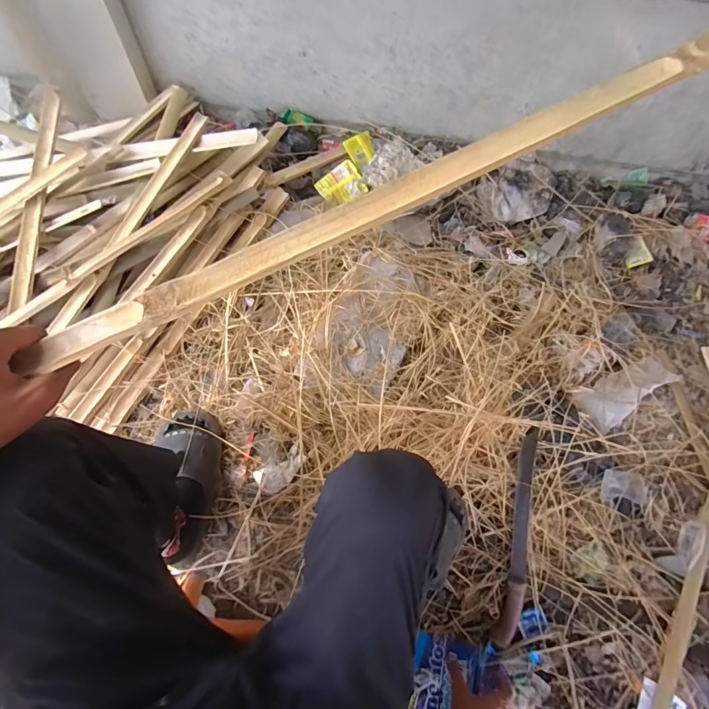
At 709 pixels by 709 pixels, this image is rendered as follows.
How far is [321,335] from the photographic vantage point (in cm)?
83.2

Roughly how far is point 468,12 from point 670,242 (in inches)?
32.04

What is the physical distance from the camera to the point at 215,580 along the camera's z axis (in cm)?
73.7

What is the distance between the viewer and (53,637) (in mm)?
357

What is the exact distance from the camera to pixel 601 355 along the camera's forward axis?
913mm

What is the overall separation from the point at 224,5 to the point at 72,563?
1.13 metres

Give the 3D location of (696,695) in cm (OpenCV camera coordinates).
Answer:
(60.6, 60.4, 69.5)

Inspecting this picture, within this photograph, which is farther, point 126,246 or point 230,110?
point 230,110

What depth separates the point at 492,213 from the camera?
3.470 ft

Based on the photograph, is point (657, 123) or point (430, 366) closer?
point (430, 366)

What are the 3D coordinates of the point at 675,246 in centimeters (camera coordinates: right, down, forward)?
(90.8, -30.4, 110.7)

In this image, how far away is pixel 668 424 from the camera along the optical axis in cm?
89.0

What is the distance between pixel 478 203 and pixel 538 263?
0.23 meters

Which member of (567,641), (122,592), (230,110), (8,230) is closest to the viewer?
(122,592)

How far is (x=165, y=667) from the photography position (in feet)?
1.35

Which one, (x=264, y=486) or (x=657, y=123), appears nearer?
(x=264, y=486)

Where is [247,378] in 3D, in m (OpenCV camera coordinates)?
(-0.229, 0.051, 0.841)

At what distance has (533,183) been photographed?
1.10m

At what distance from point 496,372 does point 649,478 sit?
0.41 meters

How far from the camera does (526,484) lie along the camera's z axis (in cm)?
79.3

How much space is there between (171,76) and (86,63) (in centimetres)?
19.0

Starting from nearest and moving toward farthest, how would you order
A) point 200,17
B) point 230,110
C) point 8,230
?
point 8,230 → point 200,17 → point 230,110

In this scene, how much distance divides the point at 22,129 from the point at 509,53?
1257mm
